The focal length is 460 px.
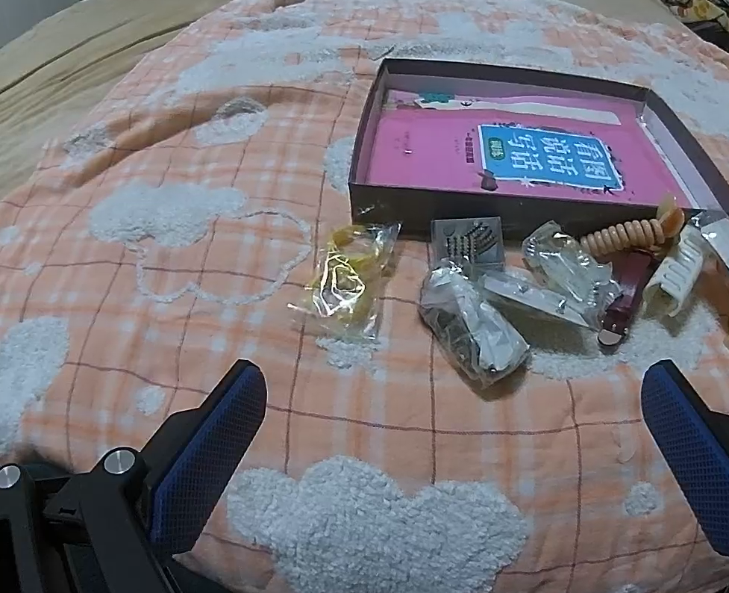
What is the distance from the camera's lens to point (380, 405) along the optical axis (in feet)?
0.788

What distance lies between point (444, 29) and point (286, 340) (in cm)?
56.6

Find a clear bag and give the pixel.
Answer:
(347, 274)

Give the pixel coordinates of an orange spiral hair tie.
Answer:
(627, 234)

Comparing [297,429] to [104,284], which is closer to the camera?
[297,429]

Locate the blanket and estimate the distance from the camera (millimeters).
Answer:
(151, 252), 311 millimeters

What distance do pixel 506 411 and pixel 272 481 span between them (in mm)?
128

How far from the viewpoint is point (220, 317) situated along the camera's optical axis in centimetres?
27.6

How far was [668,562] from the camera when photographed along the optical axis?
19.0 centimetres

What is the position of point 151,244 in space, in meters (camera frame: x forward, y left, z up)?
(0.315, 0.159, 0.033)

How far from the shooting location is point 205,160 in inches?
15.21

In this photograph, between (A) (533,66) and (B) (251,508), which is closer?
(B) (251,508)

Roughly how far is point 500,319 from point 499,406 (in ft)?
0.158

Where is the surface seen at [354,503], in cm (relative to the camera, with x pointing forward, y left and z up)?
(21.5, 0.8, -10.4)

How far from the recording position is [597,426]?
217 mm

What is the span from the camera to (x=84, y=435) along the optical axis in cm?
23.4

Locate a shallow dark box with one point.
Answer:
(368, 154)

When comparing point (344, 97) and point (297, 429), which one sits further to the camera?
point (344, 97)

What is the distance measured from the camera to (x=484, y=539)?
0.673ft

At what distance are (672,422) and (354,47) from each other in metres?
0.565

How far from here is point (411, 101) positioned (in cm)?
43.5
